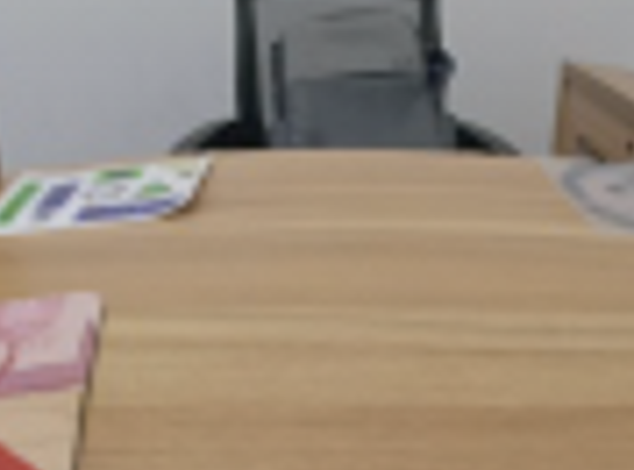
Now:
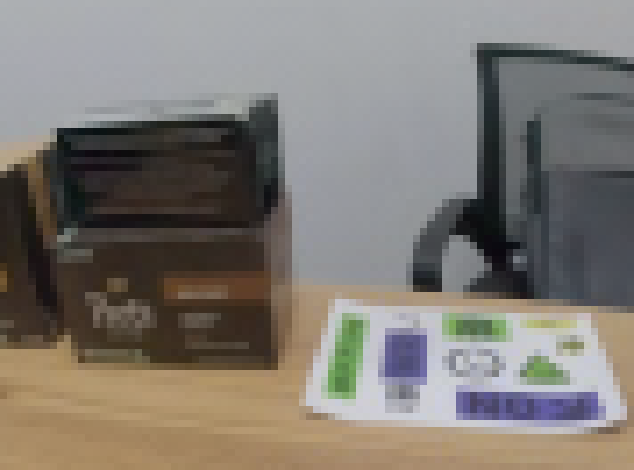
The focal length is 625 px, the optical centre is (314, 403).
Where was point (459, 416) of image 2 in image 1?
[75, 221]
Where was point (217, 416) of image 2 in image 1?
out of view
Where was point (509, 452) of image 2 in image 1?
[97, 233]
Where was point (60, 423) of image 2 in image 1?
out of view
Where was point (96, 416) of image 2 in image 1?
out of view
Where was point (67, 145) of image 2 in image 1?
out of view
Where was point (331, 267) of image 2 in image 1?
hidden
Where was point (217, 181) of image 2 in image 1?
out of view
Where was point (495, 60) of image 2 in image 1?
out of view
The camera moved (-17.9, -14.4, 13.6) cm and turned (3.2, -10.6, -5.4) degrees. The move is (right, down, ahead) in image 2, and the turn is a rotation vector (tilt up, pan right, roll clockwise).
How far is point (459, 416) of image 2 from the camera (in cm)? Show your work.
In image 1: (75, 221)
Lens distortion: too large to triangulate
Depth ≈ 36.8 cm
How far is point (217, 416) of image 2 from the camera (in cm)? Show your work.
In image 1: out of view, so can't triangulate
Depth ≈ 38.0 cm
